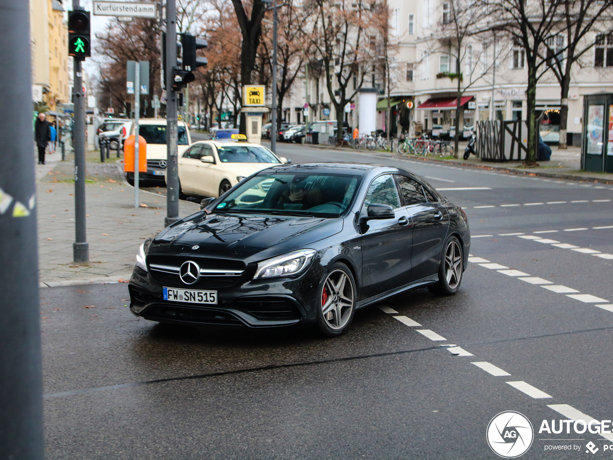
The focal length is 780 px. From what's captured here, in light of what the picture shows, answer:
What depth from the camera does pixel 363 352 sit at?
600 cm

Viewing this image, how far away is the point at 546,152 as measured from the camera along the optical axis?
34.9 metres

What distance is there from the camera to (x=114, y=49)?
55.5m

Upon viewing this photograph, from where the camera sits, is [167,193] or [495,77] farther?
[495,77]

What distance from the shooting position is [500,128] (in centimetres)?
3484

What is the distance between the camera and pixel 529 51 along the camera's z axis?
104ft

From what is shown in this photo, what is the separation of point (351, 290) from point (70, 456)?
10.2 ft

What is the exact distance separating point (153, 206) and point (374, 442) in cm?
1278

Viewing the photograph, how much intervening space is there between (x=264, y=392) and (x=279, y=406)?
29 cm

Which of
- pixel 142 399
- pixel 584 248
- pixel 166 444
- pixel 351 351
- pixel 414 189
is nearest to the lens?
pixel 166 444

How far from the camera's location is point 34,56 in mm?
52429

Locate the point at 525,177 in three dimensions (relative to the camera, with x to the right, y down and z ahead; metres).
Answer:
(7.92, -1.91, 28.01)

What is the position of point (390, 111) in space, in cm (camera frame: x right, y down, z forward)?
(743, -1051, 6879)

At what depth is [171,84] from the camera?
1264 centimetres

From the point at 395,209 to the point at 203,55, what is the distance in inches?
2100

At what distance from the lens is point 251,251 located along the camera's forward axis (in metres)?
5.97

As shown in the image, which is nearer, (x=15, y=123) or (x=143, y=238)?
(x=15, y=123)

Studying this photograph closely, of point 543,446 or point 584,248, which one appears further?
point 584,248

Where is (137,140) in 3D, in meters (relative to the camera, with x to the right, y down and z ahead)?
(-3.44, -1.81, 15.85)

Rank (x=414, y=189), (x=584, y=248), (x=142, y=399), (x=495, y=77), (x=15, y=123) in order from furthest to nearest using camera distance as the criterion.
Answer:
1. (x=495, y=77)
2. (x=584, y=248)
3. (x=414, y=189)
4. (x=142, y=399)
5. (x=15, y=123)

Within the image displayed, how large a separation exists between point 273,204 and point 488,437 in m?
3.49

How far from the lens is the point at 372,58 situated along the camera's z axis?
5823cm

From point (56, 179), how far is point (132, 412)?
19.0 m
